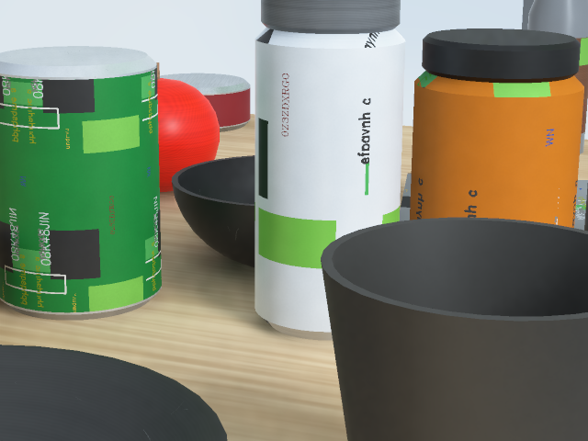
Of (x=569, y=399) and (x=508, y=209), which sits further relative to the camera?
(x=508, y=209)

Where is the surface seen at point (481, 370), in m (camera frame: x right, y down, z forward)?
(0.044, 0.035, 0.281)

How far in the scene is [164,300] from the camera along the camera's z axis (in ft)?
1.79

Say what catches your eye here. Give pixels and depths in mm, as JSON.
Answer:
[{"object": "jar", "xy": [322, 145], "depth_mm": 473}]

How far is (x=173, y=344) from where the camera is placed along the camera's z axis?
0.49m

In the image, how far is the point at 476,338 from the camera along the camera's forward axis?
0.28 m

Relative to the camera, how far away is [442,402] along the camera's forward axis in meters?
0.29

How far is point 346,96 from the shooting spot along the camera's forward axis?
468 millimetres

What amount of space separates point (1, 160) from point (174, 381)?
0.16 meters

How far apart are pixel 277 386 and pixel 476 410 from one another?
0.18 m

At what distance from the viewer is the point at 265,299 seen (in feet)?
1.65

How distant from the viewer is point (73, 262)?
51.0 cm

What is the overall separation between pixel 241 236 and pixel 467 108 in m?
0.13

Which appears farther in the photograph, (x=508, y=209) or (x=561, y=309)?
(x=508, y=209)

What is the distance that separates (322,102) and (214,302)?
0.12m

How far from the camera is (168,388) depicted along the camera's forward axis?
396 millimetres

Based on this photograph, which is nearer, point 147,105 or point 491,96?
point 491,96

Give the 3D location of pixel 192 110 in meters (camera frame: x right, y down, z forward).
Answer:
(-0.060, -0.065, 0.715)
